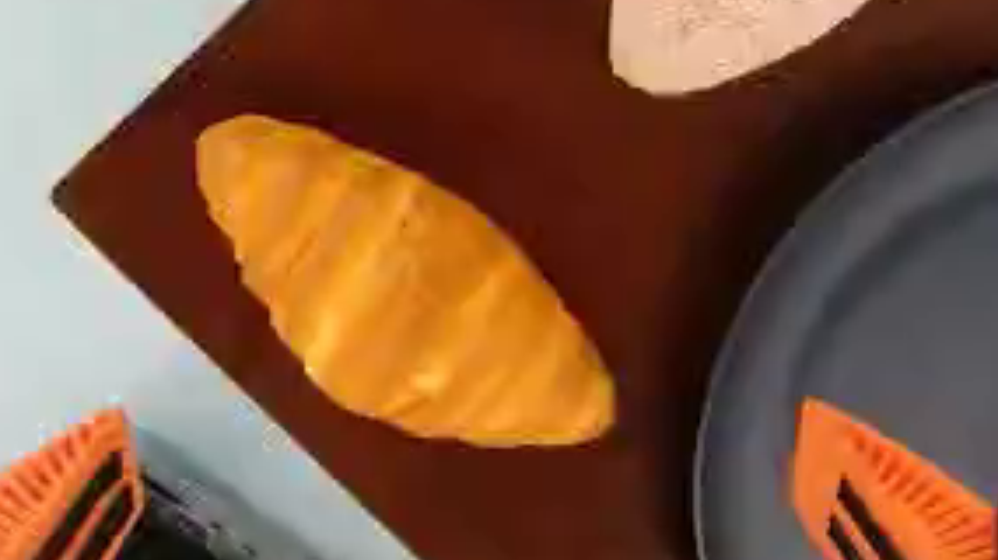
the golden-orange ridged croissant seen at (418, 316) measured width ... 6.4 cm
the golden-orange ridged croissant seen at (418, 316) maximum length ... 12.8 cm
